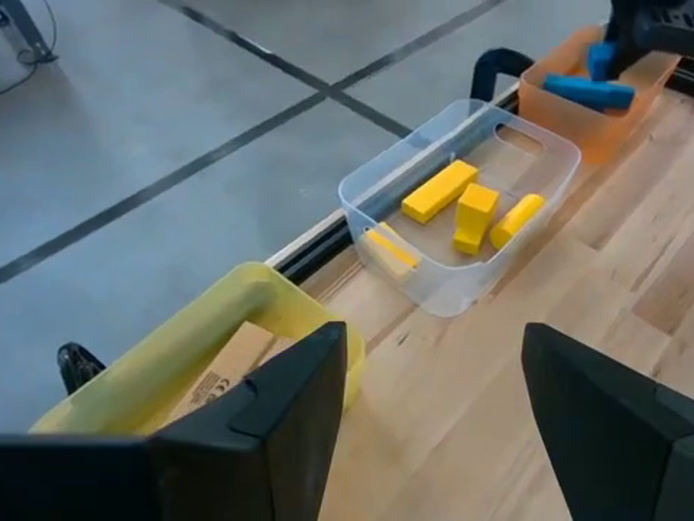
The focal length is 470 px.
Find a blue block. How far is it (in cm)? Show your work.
Position in the image: (597, 94)
Endpoints: (542, 86), (632, 100)
Span in pixels = √((632 - 542)² + (100 - 86)²) = 91 px
Real span ≈ 10.3 cm
Distance from the camera = focal length · real span / span in pixels = 470 · 10.3 / 91 = 53.2 cm
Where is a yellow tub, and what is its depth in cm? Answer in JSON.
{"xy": [123, 404], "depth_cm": 32.7}
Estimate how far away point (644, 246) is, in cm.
45.4
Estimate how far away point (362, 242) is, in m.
0.42
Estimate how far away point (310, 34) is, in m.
2.66
